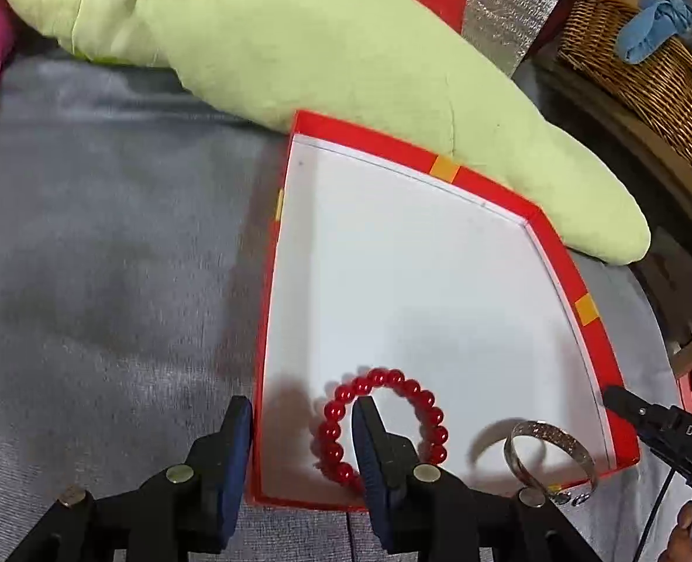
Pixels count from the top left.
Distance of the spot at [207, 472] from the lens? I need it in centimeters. roughly 7.2 centimeters
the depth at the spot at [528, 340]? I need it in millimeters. roughly 228 millimeters
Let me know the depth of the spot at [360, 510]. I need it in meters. roughly 0.120 meters
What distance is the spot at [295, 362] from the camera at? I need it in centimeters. roughly 15.5 centimeters
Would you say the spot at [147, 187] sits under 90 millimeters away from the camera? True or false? false
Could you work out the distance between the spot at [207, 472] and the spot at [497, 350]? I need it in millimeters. roughly 187 millimeters
